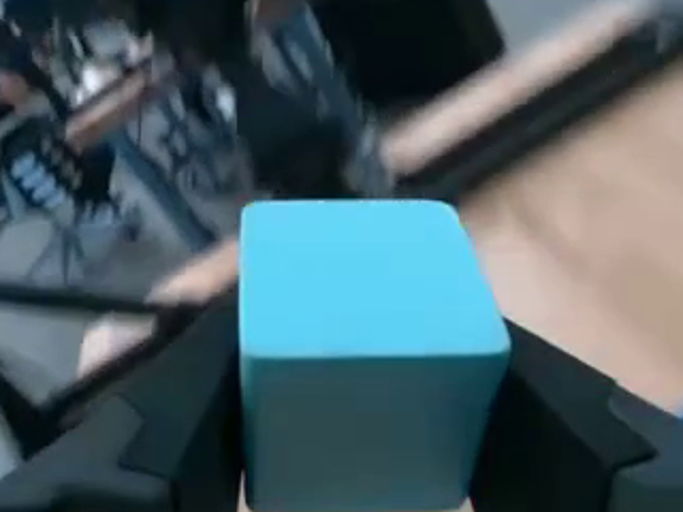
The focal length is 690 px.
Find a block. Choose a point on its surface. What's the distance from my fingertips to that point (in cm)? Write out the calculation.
Where the fingertips would meet: pixel (352, 327), depth ≈ 10.9 cm
Block: pixel (376, 344), depth ≈ 7.6 cm
Forward = object depth - fingertip depth = 7.6 - 10.9 = -3.3 cm
Right of the fingertips ≈ -0.1 cm
Down from the fingertips ≈ -0.4 cm
Total distance = √(forward² + right² + down²) = √((-3.3)² + (-0.1)² + (-0.4)²) = 3.3 cm
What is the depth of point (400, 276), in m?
0.085
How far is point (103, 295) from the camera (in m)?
0.628
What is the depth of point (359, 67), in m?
2.736
